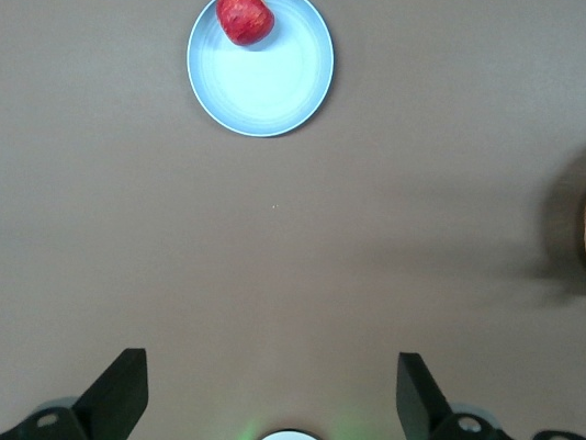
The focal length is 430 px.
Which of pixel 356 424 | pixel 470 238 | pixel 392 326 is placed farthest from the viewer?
pixel 356 424

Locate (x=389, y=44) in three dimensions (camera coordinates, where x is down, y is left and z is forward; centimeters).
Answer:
(-23.9, -13.1, 57.2)

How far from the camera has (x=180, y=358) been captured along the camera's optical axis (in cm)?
70.8

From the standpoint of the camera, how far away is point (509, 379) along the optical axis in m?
0.671

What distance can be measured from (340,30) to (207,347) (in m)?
0.525

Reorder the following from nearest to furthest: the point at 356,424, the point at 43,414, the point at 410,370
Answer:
the point at 43,414
the point at 410,370
the point at 356,424

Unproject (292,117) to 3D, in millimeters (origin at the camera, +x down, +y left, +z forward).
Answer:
(-142, 1, 592)

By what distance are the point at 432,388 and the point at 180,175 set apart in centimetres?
56.6

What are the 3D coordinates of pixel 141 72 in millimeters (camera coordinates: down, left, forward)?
(-210, 217, 606)

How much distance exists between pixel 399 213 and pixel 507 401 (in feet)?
1.187

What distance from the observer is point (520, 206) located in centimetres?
60.9

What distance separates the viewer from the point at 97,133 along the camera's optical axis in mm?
631

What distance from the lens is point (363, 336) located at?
674 mm

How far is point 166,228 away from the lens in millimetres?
658

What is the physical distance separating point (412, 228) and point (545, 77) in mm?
273

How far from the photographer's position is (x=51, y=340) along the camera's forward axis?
0.719 meters

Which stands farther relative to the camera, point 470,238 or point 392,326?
point 392,326

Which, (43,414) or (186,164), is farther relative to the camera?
(186,164)

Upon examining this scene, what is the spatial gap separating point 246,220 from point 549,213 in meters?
0.444

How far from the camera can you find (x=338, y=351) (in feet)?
2.242

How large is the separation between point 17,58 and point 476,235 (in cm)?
71.9

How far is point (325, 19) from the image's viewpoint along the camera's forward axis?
1.873 ft
